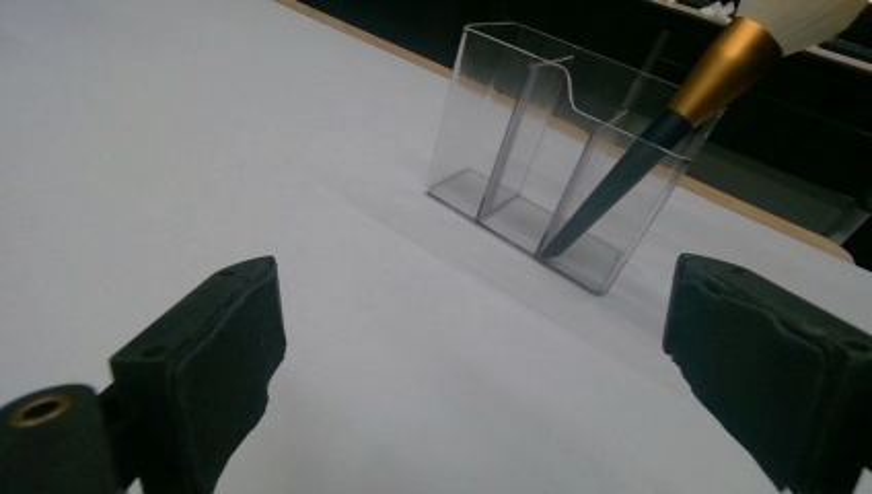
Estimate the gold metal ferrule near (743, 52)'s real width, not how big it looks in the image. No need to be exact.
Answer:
25 mm
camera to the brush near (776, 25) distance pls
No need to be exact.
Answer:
193 mm
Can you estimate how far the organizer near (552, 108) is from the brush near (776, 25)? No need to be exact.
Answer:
99 mm
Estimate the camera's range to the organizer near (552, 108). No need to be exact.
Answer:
215 mm
